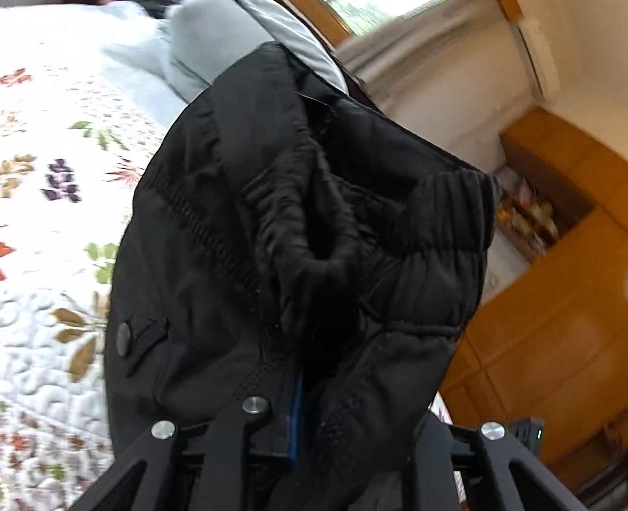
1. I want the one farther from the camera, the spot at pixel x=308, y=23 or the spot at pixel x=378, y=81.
the spot at pixel x=378, y=81
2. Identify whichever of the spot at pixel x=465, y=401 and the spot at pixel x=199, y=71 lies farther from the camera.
the spot at pixel x=465, y=401
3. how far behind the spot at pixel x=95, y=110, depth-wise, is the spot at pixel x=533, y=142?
5.6 feet
